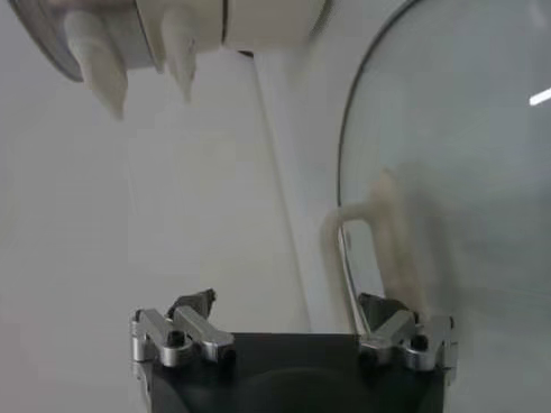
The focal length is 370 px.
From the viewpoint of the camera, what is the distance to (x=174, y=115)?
1.975ft

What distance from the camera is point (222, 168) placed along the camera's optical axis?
1.948 feet

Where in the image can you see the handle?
(361,259)

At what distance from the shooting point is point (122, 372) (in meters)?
0.523

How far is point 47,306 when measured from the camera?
0.528m

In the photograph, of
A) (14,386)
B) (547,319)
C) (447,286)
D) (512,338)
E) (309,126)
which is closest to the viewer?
(547,319)

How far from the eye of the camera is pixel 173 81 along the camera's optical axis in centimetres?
61.3

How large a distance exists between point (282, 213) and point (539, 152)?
0.451 meters

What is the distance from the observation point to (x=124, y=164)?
0.578 metres

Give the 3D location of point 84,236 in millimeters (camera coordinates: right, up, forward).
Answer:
(-288, -45, 552)

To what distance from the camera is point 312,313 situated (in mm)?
537

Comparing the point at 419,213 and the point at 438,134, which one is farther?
the point at 419,213

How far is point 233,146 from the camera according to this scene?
602 millimetres

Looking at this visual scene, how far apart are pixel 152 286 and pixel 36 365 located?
190 mm

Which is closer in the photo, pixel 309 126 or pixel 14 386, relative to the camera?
pixel 309 126

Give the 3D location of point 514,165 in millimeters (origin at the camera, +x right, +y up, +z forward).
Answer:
(105, 18, 162)

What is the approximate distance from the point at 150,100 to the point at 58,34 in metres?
0.374

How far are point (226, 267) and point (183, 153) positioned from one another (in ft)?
0.636
